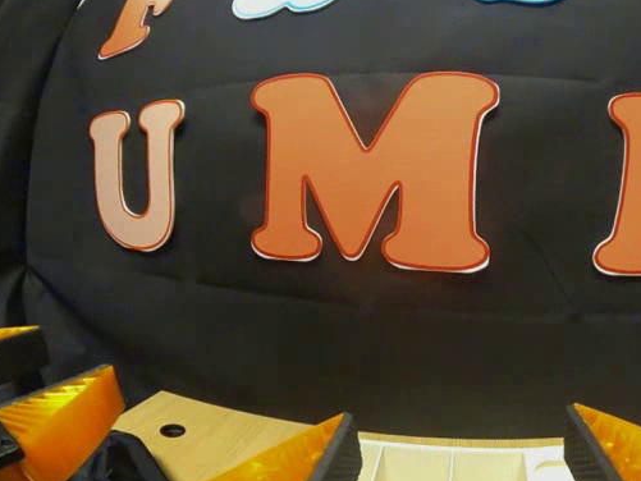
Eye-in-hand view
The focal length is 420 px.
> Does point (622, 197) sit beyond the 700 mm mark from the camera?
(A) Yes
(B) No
B
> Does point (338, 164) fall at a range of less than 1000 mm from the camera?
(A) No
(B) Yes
B
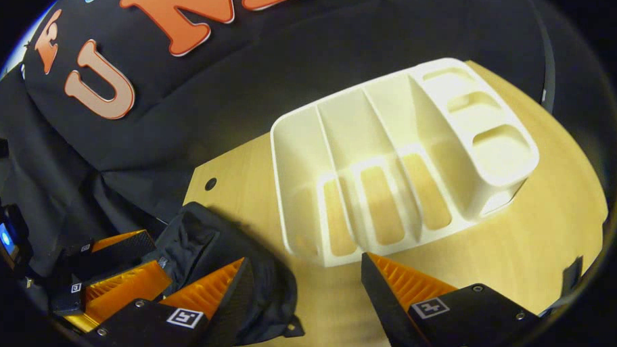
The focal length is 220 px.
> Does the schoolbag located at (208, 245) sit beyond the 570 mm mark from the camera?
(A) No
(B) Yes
A
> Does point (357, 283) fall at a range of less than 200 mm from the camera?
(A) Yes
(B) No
B
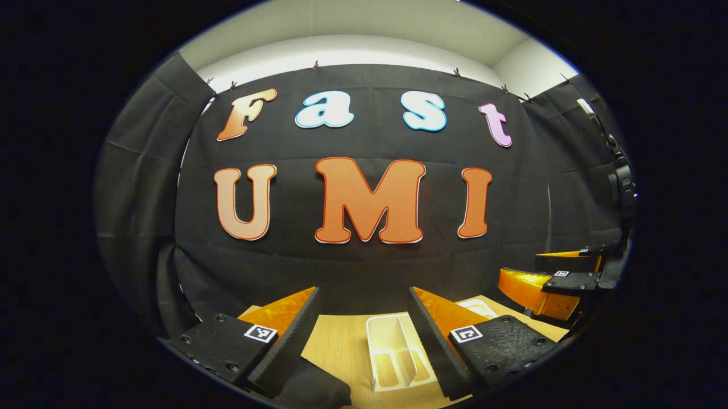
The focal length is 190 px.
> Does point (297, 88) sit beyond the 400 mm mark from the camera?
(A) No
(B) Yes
B
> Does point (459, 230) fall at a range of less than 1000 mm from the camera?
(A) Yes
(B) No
A
